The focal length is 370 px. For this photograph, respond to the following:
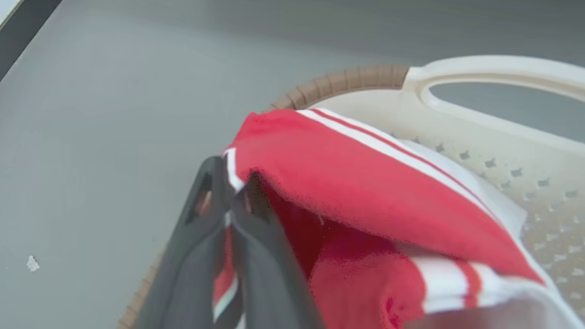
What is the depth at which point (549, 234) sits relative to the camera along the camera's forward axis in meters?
0.211

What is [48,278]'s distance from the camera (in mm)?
340

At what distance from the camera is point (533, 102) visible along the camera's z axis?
34.6 centimetres

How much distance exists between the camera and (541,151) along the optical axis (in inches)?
7.07

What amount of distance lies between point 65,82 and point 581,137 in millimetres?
558

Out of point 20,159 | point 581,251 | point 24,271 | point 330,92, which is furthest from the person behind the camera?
point 20,159

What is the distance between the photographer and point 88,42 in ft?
1.548

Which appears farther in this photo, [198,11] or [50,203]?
[198,11]

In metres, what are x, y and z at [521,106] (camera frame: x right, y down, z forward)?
(0.198, -0.052, 0.345)

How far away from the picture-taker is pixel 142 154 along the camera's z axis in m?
0.383

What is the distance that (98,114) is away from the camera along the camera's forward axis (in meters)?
0.415

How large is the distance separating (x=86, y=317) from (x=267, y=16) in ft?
1.229

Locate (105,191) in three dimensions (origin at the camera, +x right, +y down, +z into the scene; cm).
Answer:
(-19.6, 3.0, 37.1)

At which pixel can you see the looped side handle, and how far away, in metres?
[543,73], 0.137 metres

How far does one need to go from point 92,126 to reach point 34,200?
0.342 feet

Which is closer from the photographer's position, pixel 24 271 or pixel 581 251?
pixel 581 251

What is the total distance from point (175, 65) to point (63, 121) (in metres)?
0.158

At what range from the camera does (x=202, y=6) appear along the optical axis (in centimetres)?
46.7
